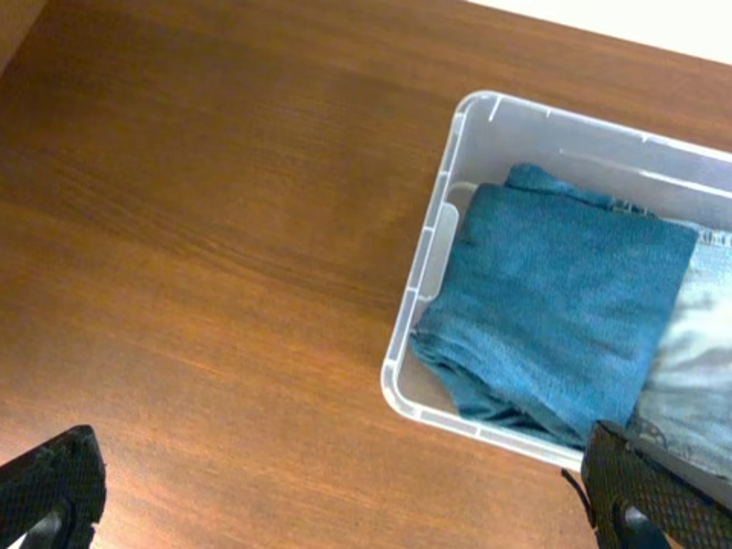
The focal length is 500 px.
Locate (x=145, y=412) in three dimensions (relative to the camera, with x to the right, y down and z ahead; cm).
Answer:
(-21.2, 13.2, 46.6)

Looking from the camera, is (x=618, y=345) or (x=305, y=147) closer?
(x=618, y=345)

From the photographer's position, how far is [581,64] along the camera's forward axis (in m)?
0.597

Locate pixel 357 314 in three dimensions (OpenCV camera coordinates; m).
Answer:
(-0.009, 0.040, 0.499)

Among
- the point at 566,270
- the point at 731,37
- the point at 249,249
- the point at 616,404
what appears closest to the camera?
the point at 616,404

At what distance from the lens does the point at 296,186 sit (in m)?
0.540

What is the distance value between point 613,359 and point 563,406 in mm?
64

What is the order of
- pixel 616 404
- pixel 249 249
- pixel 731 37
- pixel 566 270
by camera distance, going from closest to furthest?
pixel 616 404 → pixel 566 270 → pixel 249 249 → pixel 731 37

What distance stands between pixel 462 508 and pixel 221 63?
0.550 m

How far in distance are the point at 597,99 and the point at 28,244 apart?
0.656 m

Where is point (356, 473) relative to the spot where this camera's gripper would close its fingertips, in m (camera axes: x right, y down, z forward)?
(-0.005, 0.149, 0.360)

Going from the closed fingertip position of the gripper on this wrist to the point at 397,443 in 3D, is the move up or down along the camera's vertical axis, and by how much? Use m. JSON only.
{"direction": "down", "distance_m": 0.124}

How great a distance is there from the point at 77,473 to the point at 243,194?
18.74 inches

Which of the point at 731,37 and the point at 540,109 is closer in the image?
the point at 540,109

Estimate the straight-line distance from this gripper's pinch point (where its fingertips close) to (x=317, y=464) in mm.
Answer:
390

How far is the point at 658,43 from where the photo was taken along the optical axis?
60.6 cm

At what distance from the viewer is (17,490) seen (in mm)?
69

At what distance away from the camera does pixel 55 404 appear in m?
0.465

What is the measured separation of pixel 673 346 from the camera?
0.445 meters

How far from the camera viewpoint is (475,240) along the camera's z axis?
46.2cm

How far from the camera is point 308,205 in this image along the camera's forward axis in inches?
20.99

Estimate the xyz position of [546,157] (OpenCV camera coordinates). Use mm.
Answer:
(167, -109, 466)

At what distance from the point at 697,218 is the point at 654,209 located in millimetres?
39

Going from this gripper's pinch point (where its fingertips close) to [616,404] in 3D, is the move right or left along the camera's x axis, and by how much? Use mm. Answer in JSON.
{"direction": "right", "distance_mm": 205}

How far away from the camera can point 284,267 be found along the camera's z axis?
1.679ft

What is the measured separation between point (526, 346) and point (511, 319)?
0.029 metres

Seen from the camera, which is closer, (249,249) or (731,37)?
(249,249)
